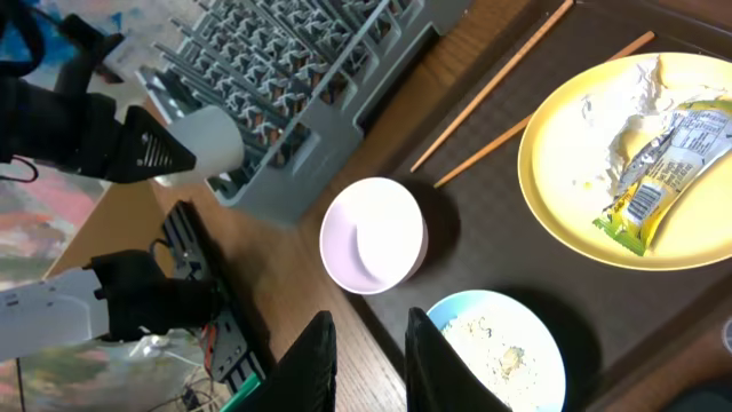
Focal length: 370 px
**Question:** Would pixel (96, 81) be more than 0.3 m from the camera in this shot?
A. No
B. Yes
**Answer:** B

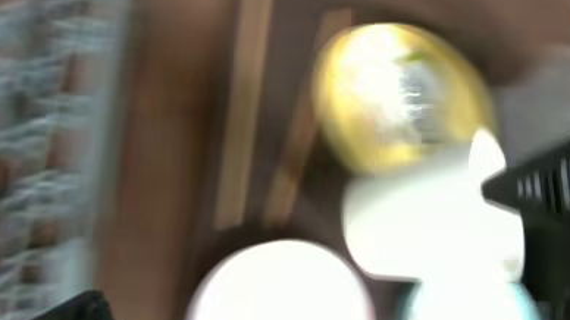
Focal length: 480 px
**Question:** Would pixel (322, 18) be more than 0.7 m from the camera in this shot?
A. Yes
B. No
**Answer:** B

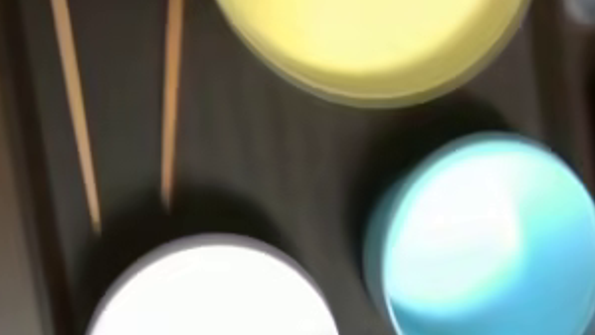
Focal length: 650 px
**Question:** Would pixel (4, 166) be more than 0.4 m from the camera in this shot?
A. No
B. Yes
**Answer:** A

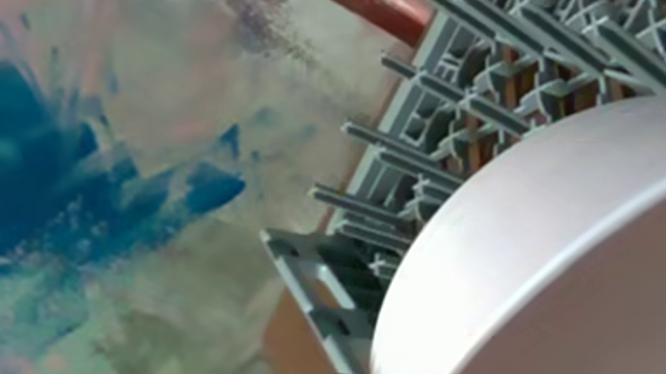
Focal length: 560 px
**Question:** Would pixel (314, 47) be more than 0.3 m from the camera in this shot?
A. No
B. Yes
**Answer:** B

